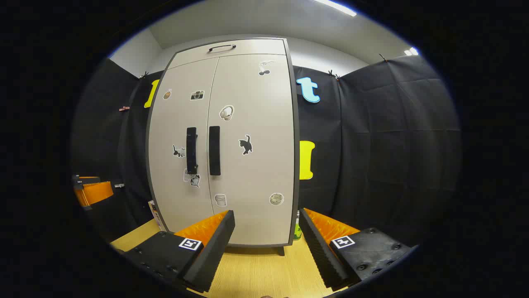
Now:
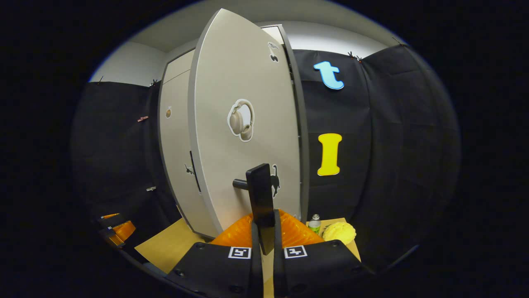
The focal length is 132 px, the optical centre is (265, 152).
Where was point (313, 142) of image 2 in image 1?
hidden
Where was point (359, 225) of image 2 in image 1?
hidden
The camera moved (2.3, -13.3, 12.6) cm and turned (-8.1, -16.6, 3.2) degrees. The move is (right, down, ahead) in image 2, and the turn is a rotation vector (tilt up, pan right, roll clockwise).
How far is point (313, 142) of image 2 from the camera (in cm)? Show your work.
Same point in image 1: hidden, so can't triangulate
Estimated depth: about 72.5 cm
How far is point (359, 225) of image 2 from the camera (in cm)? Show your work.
Same point in image 1: hidden, so can't triangulate
Estimated depth: about 69.3 cm
